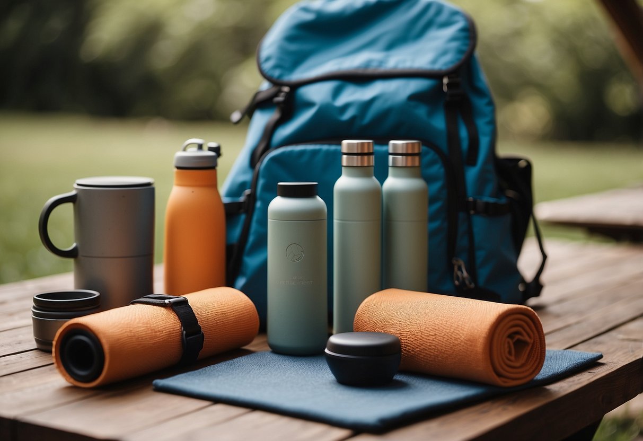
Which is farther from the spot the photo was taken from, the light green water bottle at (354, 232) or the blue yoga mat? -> The light green water bottle
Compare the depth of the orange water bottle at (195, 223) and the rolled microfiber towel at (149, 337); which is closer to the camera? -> The rolled microfiber towel
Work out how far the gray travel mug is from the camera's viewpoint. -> Around 1.53 m
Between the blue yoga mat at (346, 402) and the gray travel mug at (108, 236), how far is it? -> Around 0.44 m
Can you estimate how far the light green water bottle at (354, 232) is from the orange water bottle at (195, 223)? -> Around 0.23 m
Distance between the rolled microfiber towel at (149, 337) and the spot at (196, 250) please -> Around 0.27 m
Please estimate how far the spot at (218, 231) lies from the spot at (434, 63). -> Around 0.39 m
